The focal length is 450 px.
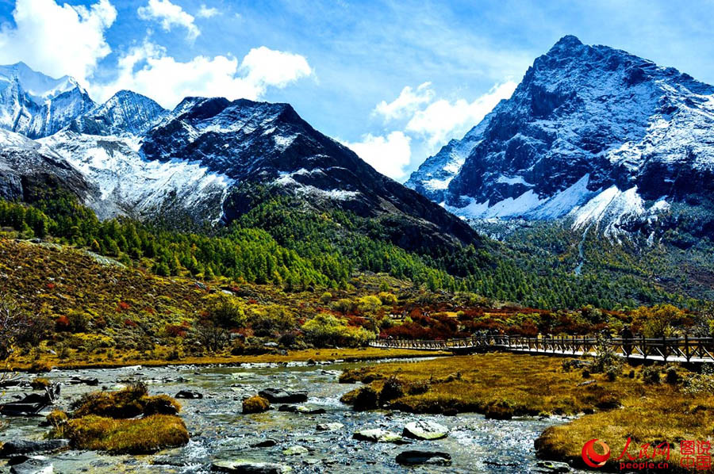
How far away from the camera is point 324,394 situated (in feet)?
115

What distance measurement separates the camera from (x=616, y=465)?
15180 millimetres

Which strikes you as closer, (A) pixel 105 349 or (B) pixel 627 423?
(B) pixel 627 423

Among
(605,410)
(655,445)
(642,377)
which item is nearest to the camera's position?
(655,445)

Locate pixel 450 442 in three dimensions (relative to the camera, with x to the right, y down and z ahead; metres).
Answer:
(4.13, 9.12, 19.97)

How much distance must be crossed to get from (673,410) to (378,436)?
13402mm

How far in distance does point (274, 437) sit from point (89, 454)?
7.65 metres

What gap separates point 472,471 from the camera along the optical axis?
16109mm

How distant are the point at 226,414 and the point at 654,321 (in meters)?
61.8

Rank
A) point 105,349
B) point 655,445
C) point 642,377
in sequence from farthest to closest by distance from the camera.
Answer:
point 105,349
point 642,377
point 655,445

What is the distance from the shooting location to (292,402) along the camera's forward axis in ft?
103

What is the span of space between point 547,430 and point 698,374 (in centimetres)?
1245

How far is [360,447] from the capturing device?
19500 mm

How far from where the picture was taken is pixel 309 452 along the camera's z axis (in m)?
18.7

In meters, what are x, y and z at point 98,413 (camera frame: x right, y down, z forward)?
(-14.00, 9.57, 24.44)

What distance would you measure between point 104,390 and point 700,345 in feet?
145

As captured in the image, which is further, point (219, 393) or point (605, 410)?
point (219, 393)

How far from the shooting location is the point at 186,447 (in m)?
19.5

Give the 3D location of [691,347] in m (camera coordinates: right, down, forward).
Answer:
(34.11, 11.29, 45.97)

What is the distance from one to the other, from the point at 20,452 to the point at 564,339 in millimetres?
56722

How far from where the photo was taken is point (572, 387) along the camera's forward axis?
100 ft

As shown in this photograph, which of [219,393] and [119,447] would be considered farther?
[219,393]

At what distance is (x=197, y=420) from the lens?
24.9m
